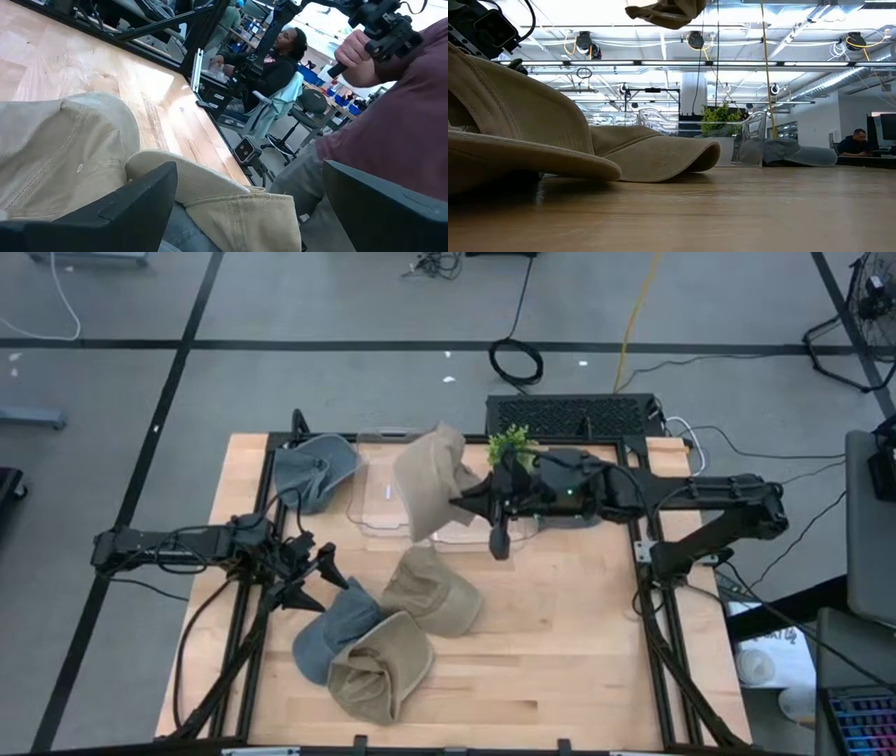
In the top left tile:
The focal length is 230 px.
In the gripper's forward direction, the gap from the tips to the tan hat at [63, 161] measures 9.3 cm.
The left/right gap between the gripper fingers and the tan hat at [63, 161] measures 16.6 cm left.
